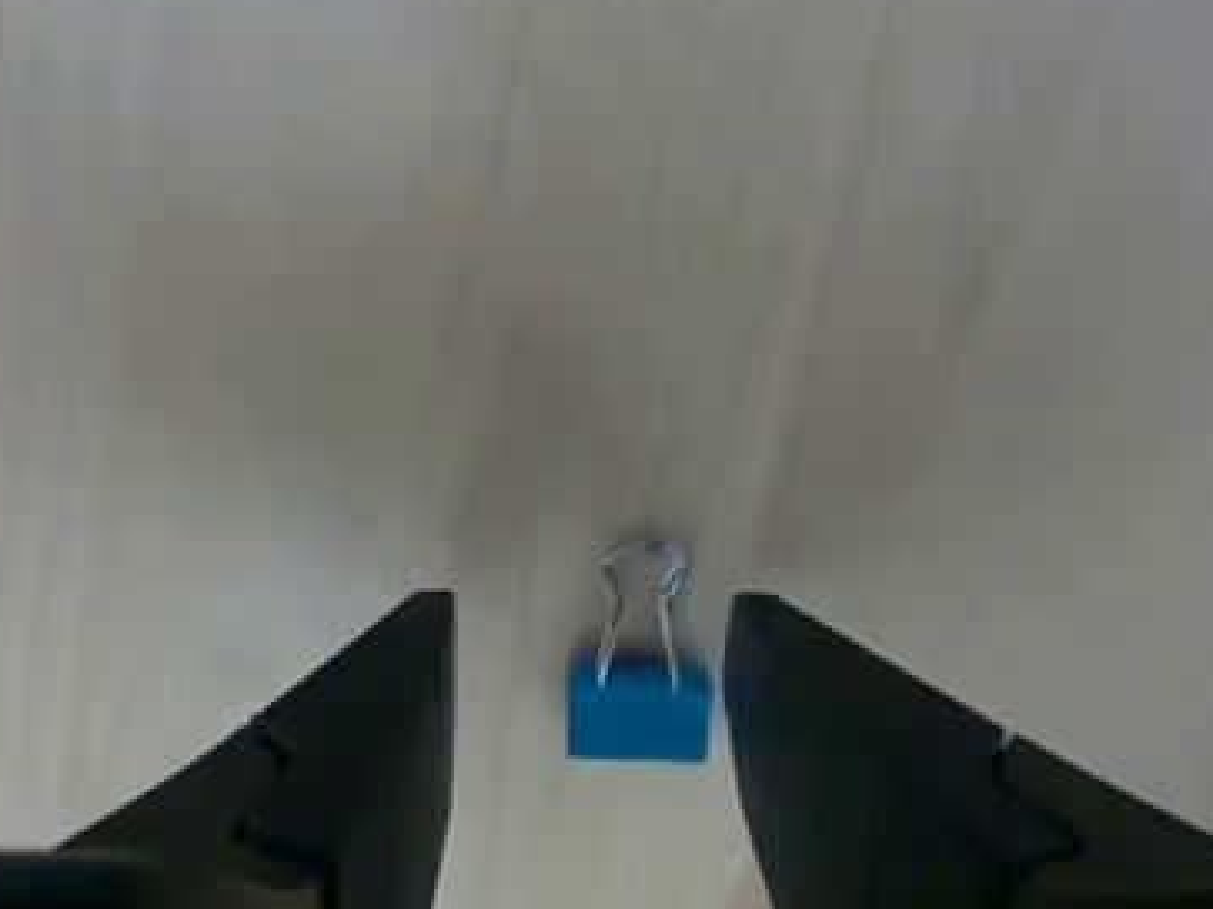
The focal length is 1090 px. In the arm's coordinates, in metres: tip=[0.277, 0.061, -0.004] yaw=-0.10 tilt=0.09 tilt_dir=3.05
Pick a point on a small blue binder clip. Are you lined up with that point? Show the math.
Small blue binder clip: pixel (643, 693)
Where the gripper would land: (595, 584)
Offset right in the image ≈ 0.006 m
Offset up in the image ≈ -0.012 m
Image right, in the arm's axes = (cos(yaw), sin(yaw)) = (cos(-0.10), sin(-0.10)) = (0.995, -0.100)
Image up, in the arm's axes = (-sin(yaw), cos(yaw)) = (0.100, 0.995)
Move = offset right × image right + offset up × image up = 0.006 × (0.995, -0.100) + (-0.012) × (0.100, 0.995) = (0.005, -0.013) m
New position = tip + move = (0.277, 0.061) + (0.005, -0.013) = (0.282, 0.048) m
Length of the move = √(0.005² + (-0.013)²) = 0.014 m
Lined up (within 0.02 m)? 0.014 < 0.02, so yes
